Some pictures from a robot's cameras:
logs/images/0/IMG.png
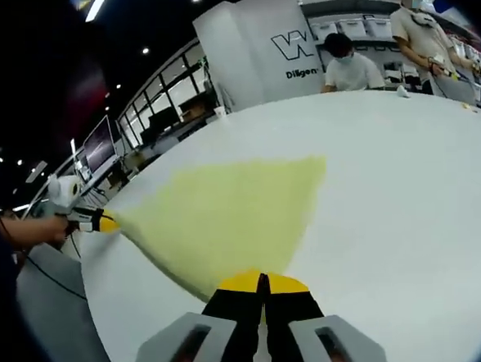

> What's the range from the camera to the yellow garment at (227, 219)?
21.0 cm.
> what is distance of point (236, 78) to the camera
243.9 cm.
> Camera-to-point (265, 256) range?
14.4 cm.
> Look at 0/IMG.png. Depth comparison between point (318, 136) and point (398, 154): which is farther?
Point (318, 136).
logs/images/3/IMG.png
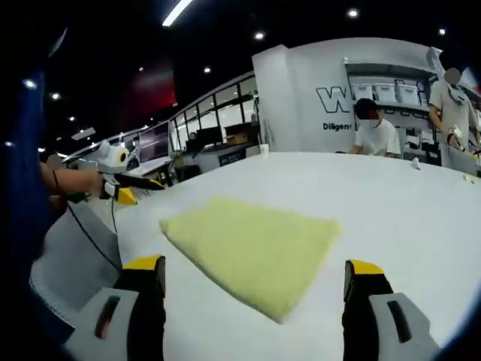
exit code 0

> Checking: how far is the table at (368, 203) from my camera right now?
33.3 cm.
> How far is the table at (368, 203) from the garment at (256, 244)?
31.3 cm.
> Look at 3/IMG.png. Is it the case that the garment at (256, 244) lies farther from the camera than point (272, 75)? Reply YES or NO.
NO.
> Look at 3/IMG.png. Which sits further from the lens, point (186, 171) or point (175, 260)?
Point (186, 171).
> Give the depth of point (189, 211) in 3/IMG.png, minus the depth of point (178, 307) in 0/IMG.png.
33.1 cm.
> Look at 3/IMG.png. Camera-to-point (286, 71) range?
217.4 cm.
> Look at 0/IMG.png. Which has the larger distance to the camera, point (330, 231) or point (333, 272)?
Point (330, 231).
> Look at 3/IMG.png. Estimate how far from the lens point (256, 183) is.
60.8 cm.
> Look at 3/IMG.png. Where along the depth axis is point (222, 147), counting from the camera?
272.1 cm.
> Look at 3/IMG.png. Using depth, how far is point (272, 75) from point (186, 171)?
241.1 cm.
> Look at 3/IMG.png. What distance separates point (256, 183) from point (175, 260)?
41.9 cm.
